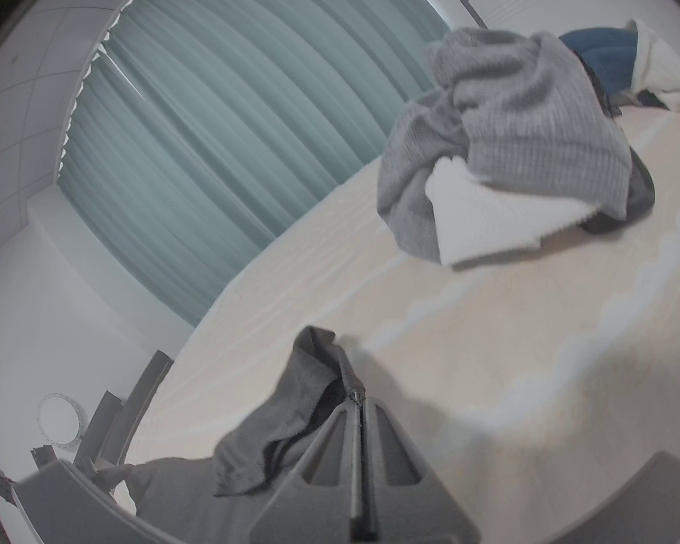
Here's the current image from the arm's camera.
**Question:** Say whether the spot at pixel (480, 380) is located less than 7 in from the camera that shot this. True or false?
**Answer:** True.

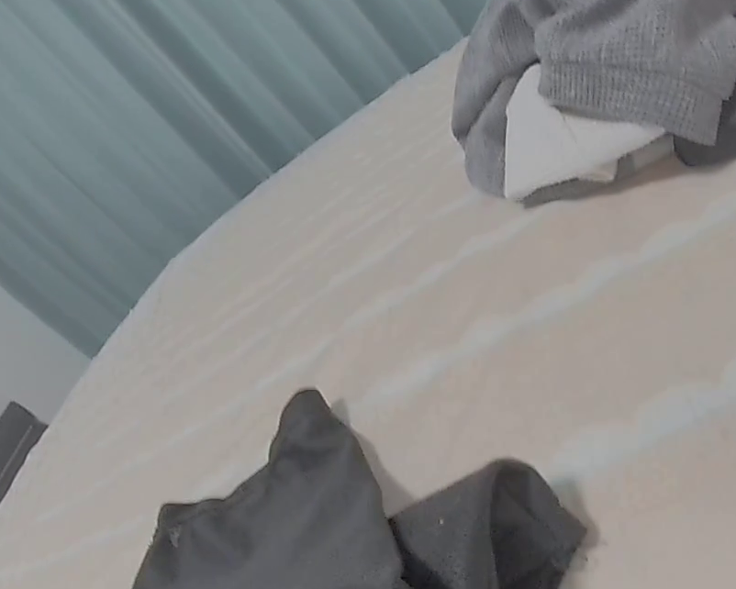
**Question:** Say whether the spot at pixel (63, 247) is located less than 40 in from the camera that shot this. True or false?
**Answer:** False.

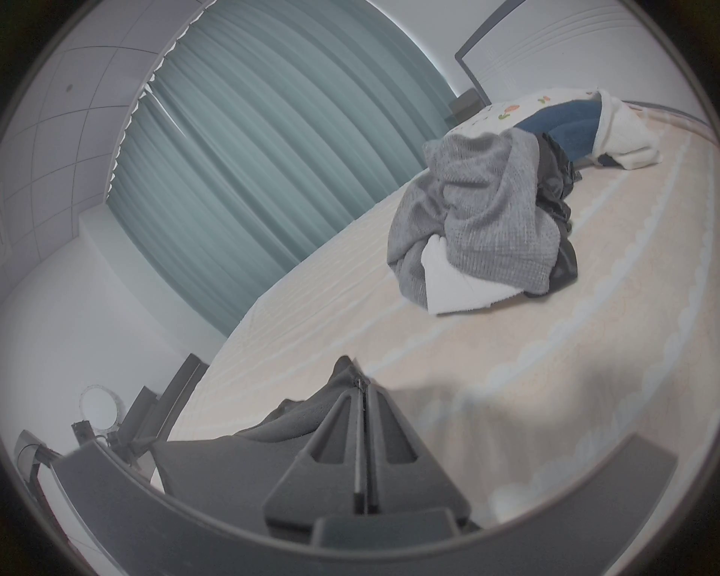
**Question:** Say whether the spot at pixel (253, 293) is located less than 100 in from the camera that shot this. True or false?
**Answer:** True.

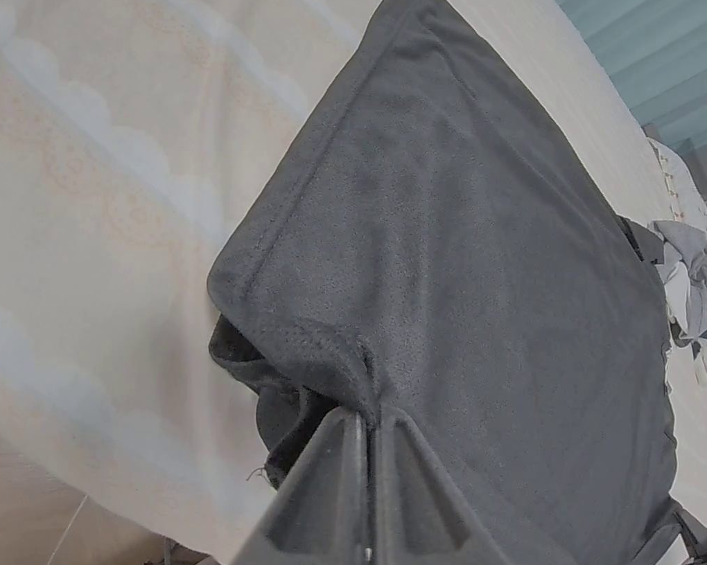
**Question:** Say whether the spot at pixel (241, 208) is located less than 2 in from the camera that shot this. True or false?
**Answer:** False.

